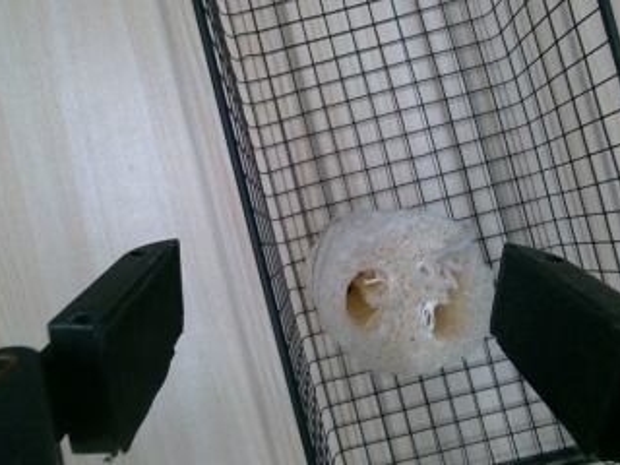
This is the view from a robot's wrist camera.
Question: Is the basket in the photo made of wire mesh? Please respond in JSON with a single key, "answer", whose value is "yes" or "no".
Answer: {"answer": "yes"}

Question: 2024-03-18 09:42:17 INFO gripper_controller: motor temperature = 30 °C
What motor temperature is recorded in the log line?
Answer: 30 °C

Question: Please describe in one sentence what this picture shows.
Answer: A pale, fibrous loofah lies in a black wire basket on a light wood-grain surface, with black gripper fingers visible on either side of the image.

Question: Determine the distance from the surface at <14, 256> to the surface at <303, 68>. Report lengths in millimetres. Return JSON.
Answer: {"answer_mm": 195}

Question: The surface at <543, 415> vs the loofah located at <400, 291>: how much deeper into the scene is the first (millimetres)? Return JSON.
Answer: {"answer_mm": 79}

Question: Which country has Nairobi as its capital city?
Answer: Kenya

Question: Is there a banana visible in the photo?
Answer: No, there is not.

Question: What depth would a depth sensor at the camera report for the surface at <132, 245> (millimetres)? Return JSON.
Answer: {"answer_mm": 233}

